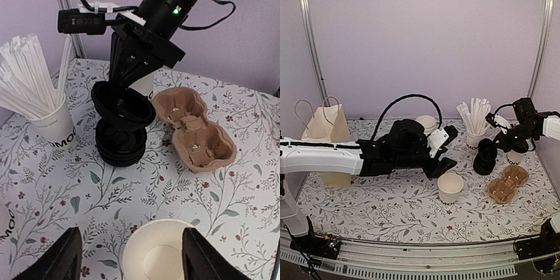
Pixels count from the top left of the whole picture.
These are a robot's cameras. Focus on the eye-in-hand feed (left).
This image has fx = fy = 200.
- sideways alignment to the cup carrier seen at (193, 128) (millimeters): right 114
- distance from camera to the cup carrier seen at (193, 128) (millimeters): 356
